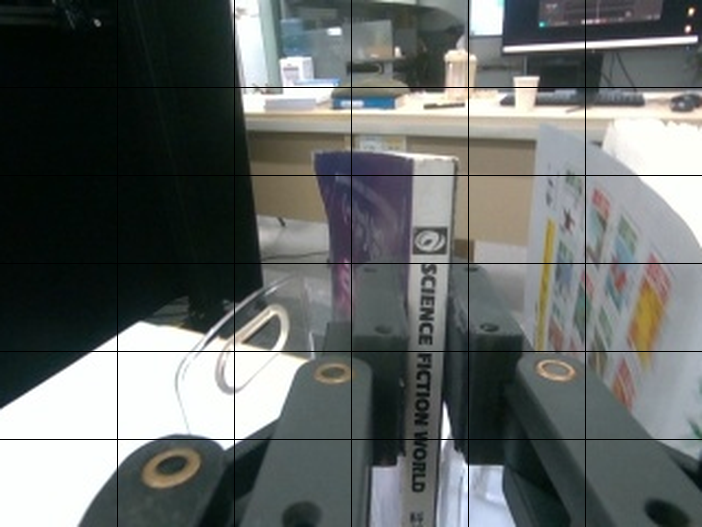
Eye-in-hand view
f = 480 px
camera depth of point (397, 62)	5.1 m
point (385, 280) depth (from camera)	0.1 m
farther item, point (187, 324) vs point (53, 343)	point (187, 324)
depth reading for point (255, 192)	1.9 m
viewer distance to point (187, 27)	1.3 m
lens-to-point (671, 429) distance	0.1 m
